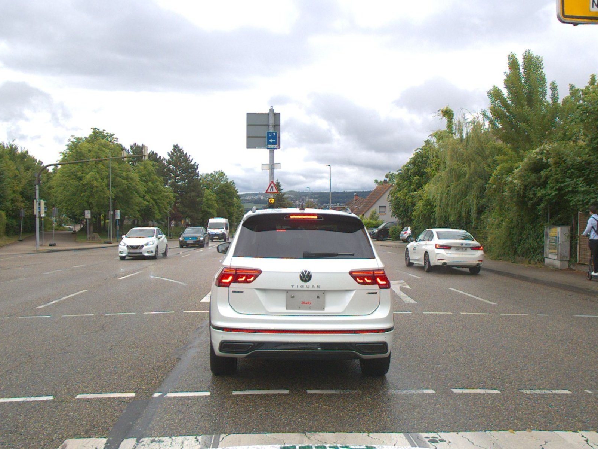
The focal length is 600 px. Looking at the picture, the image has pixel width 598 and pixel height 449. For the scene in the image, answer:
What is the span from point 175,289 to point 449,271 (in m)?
10.3

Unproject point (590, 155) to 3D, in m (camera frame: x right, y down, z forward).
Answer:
(9.76, -2.20, 20.24)

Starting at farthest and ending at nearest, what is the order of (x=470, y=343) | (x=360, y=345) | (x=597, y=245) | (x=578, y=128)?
(x=578, y=128), (x=597, y=245), (x=470, y=343), (x=360, y=345)

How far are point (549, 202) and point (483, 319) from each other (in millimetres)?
11866

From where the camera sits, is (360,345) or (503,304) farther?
(503,304)

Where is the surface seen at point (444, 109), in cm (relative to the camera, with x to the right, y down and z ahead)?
(979, -736, 4058)

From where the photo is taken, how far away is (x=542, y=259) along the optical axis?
2265 cm

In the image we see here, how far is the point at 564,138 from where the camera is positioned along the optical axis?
23.1 metres

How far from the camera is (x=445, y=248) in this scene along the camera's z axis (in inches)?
764

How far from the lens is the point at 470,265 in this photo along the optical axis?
19.4 meters

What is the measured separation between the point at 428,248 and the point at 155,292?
10.4 metres

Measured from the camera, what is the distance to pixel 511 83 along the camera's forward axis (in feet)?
77.6

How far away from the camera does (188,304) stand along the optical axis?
1161 centimetres

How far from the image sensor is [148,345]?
24.8 ft

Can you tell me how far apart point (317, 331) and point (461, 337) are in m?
3.79

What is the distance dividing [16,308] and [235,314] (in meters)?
7.78

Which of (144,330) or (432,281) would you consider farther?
(432,281)

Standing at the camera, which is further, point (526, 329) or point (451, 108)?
point (451, 108)

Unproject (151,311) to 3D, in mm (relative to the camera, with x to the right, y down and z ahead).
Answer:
(-2626, 1471, 10736)

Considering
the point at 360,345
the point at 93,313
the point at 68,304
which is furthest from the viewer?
the point at 68,304

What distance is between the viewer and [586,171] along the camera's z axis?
1968 centimetres

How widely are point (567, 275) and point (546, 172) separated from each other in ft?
11.9

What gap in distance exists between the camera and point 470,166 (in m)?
33.7
